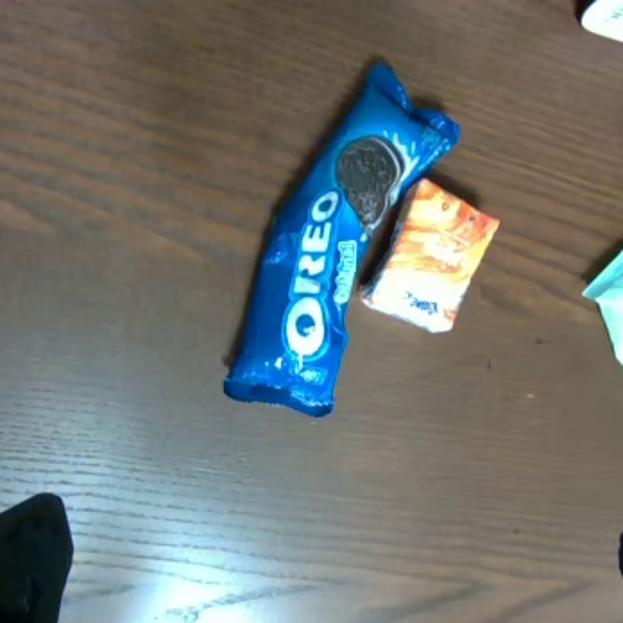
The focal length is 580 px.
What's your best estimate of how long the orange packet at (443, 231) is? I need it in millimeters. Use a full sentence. The longest side of the orange packet at (443, 231) is approximately 71 millimeters.
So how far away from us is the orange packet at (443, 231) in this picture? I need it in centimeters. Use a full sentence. Measured from the camera, the orange packet at (443, 231) is 31.5 centimeters away.
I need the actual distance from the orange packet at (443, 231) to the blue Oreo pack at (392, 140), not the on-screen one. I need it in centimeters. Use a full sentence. In the real scene, the orange packet at (443, 231) and the blue Oreo pack at (392, 140) are separated by 5.5 centimeters, point to point.
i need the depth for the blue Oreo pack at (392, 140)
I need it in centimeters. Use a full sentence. In this image, the depth of the blue Oreo pack at (392, 140) is roughly 30.5 centimeters.
